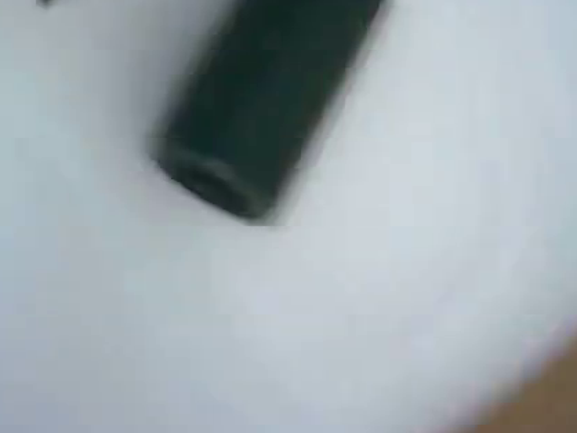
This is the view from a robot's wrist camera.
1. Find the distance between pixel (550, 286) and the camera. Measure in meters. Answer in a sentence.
Pixel (550, 286) is at a depth of 0.154 m.
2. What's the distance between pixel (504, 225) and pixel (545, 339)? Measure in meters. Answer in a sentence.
From pixel (504, 225) to pixel (545, 339) it is 0.028 m.
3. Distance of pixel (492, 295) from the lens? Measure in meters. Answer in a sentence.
Pixel (492, 295) is at a depth of 0.158 m.
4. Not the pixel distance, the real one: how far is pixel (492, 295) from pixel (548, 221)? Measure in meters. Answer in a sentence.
The vector from pixel (492, 295) to pixel (548, 221) has a length of 0.022 m.
